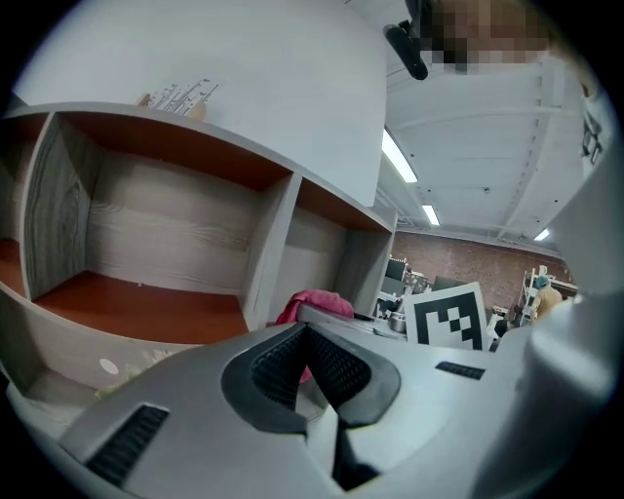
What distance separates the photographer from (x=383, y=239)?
31.7cm

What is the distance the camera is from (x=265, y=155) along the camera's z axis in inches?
5.06

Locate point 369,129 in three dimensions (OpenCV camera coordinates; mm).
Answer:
(198, -418, 404)

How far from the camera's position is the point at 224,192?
0.22 meters

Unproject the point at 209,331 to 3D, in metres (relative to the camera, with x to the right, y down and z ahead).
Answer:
(-0.123, 0.098, 0.142)

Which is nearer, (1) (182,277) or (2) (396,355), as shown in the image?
(2) (396,355)

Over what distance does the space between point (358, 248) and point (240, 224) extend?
281mm

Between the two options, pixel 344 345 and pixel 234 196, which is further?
pixel 234 196

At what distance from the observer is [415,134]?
1403mm

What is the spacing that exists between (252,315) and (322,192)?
18.6cm

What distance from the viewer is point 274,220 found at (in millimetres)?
162

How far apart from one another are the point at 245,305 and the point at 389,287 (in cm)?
248.6

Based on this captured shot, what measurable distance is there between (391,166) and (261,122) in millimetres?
2805

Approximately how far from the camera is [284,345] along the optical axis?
0.255ft

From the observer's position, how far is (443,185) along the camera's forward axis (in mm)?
2168

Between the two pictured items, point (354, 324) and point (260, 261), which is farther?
point (260, 261)

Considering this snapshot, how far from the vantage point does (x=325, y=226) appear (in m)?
0.36

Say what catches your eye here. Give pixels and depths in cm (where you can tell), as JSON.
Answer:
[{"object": "cubby", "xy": [145, 245]}, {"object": "cloth", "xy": [314, 303], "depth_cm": 17.7}]
